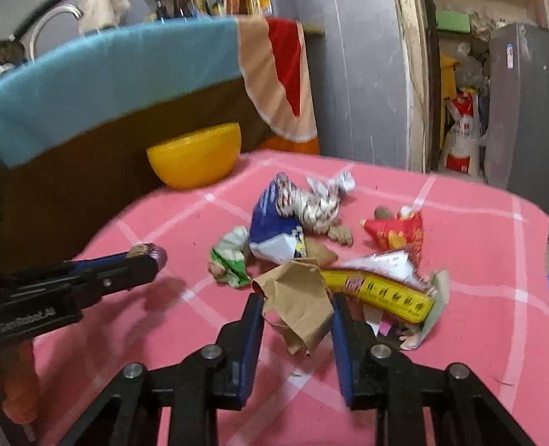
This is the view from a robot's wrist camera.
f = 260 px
Which one's nearer, point (158, 341) or point (221, 39)?
Should be point (158, 341).
the depth at point (342, 245) in cm?
I'd say 20.8 cm.
What distance separates point (328, 297) from the camera in cm?
It's about 11.3 cm away.
How far is it from point (288, 362) over to point (158, 341) in cm?
approx 8.8 cm
What's the depth of point (424, 34) in this frame in cm?
Approximately 44.4 cm.
